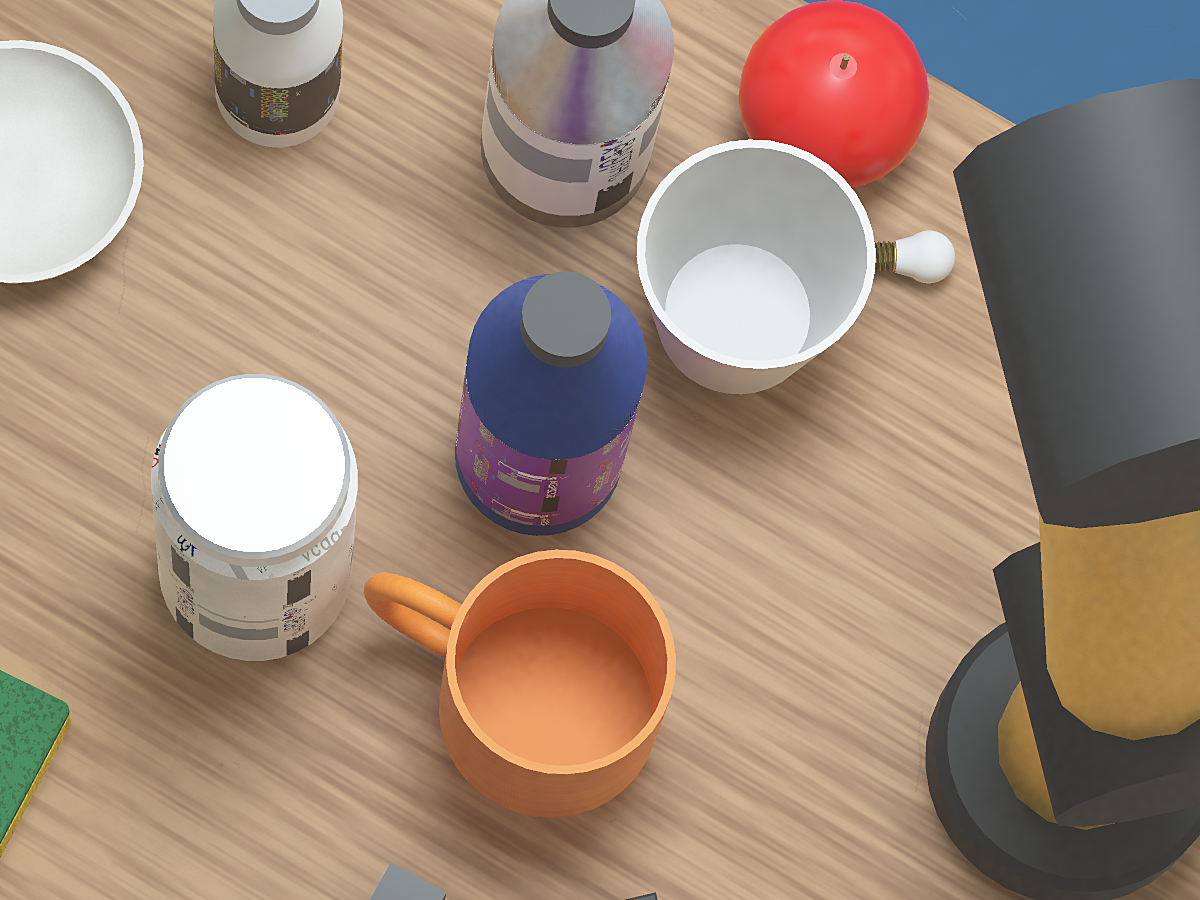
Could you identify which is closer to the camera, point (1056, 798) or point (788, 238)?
point (1056, 798)

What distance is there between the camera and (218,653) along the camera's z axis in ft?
6.016

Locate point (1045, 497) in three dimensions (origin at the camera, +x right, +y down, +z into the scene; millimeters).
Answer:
(107, 11, 1211)

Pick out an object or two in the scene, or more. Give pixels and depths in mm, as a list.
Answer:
- mug [543, 676]: 1842 mm
- cup [753, 263]: 1889 mm

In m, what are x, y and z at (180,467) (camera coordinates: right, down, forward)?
(-0.142, 0.006, 1.703)

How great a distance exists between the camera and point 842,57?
1847 millimetres

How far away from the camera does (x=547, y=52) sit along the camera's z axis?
176.4 centimetres

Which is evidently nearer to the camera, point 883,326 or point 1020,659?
point 1020,659

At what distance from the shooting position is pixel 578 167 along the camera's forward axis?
71.75 inches

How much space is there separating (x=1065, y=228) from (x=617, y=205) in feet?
2.275

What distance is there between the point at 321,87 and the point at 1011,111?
970 mm

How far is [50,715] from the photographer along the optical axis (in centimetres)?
180.6

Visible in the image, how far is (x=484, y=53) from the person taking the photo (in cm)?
190.8

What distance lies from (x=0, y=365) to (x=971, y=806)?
393 mm

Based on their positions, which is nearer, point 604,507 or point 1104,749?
point 1104,749

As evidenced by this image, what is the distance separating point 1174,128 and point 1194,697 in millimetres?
436

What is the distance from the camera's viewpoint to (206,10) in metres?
1.905

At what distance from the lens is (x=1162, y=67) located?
277.1 centimetres
